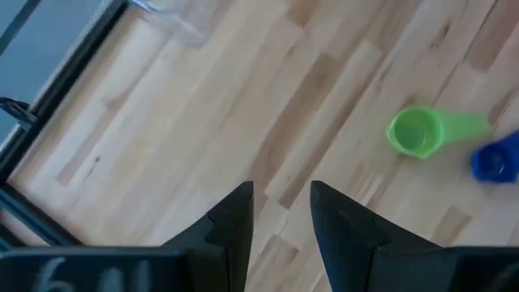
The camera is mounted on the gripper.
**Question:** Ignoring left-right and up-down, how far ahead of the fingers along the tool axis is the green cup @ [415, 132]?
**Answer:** 263 millimetres forward.

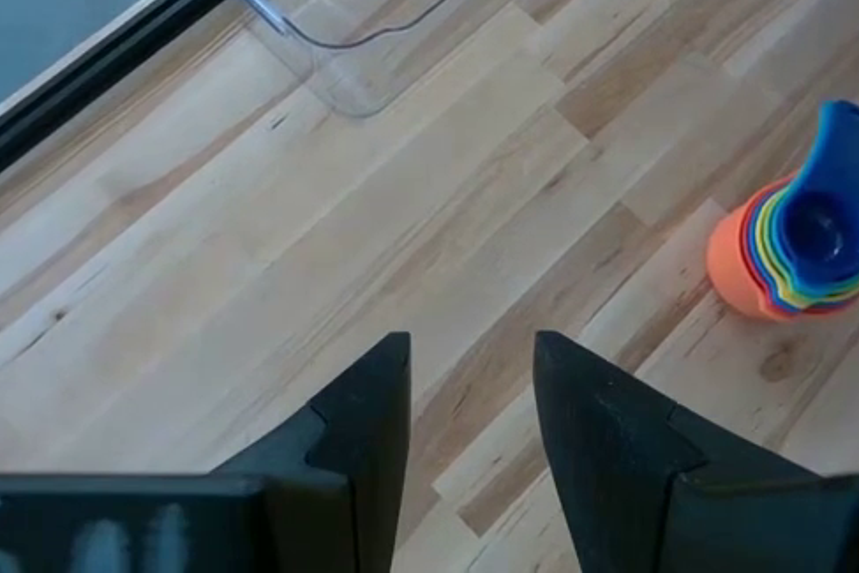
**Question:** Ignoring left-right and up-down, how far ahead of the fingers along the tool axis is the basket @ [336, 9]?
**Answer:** 382 millimetres forward.

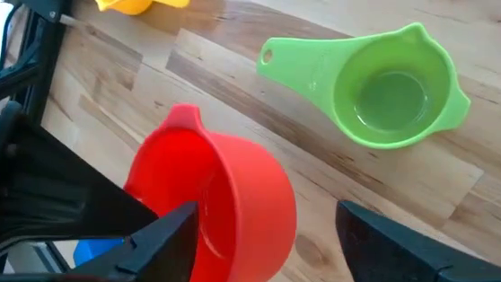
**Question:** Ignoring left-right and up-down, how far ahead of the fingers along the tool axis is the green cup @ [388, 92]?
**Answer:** 101 millimetres forward.

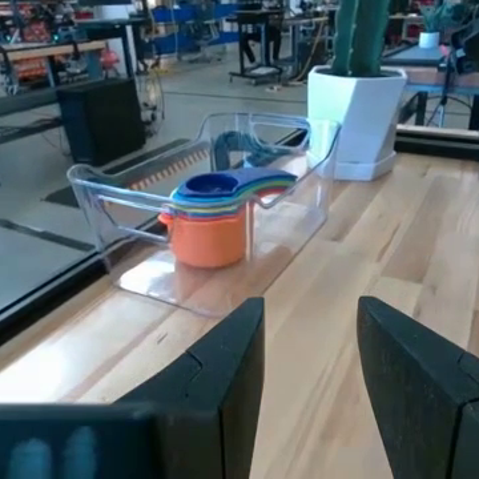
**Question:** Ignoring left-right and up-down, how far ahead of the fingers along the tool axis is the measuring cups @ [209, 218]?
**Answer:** 266 millimetres forward.

